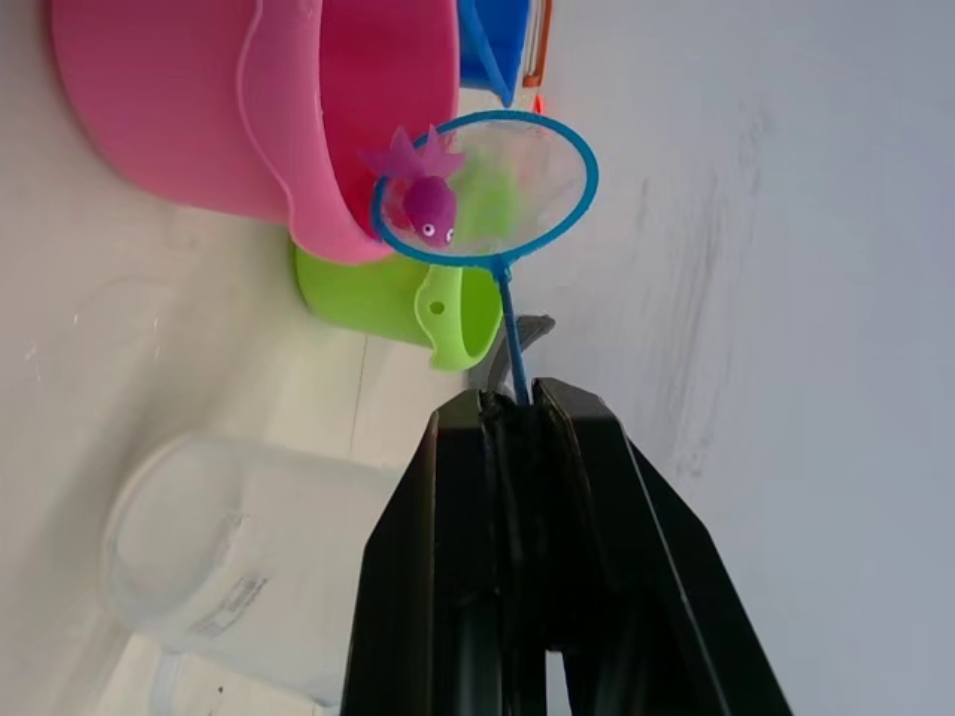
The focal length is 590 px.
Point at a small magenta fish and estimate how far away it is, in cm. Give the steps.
Position in the image: (429, 205)
Edges: (395, 133), (455, 215)
Size in the image = √((455 - 395)² + (215 - 133)²) = 102 px
Actual size ≈ 3.1 cm
Distance from the camera = focal length × actual size / size in the image = 590 × 3.1 / 102 = 17.9 cm
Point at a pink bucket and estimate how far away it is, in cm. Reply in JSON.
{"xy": [227, 105], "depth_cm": 14.5}
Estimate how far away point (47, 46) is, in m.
0.166
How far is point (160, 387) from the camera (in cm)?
23.6
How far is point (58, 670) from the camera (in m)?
0.210
